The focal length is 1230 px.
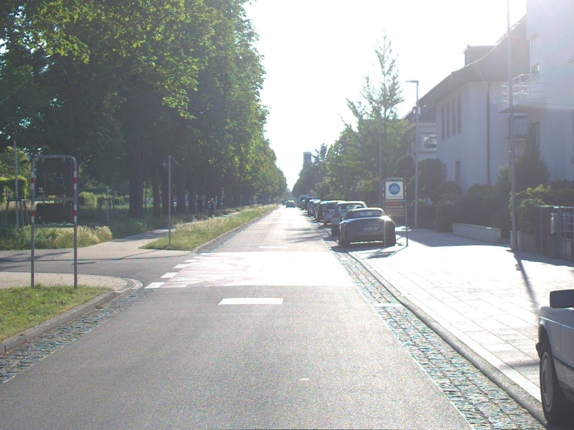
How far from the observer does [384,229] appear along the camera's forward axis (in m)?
41.8

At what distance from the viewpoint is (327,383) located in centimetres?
1049

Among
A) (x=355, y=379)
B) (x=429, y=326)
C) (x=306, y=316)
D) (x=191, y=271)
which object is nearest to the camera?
(x=355, y=379)

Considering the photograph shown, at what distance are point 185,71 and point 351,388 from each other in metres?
39.5

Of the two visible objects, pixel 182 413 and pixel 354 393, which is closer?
pixel 182 413

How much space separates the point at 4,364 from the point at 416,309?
744 centimetres

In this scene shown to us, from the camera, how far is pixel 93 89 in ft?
162

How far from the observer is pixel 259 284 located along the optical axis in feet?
74.0

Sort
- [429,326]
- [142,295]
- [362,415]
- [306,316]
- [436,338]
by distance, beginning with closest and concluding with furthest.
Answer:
1. [362,415]
2. [436,338]
3. [429,326]
4. [306,316]
5. [142,295]

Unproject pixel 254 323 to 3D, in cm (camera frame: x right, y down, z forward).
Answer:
(-41, 137, 1552)

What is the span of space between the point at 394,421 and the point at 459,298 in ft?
34.7

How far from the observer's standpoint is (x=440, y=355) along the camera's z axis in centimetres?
1256

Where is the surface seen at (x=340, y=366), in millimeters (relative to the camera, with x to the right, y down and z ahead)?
(505, 1418, 11591)

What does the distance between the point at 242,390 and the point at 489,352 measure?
11.6 feet

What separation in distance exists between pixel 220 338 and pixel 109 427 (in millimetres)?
5384

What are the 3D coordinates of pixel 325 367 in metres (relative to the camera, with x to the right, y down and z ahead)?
(0.35, 1.41, 11.40)

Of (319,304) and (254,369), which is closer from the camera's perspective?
(254,369)

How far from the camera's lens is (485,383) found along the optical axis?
34.9 feet

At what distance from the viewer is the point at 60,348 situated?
13193 mm

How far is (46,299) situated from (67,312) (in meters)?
1.64

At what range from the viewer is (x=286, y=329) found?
14.7m

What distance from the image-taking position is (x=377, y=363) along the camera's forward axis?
1179 cm

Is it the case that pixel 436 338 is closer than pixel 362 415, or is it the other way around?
pixel 362 415
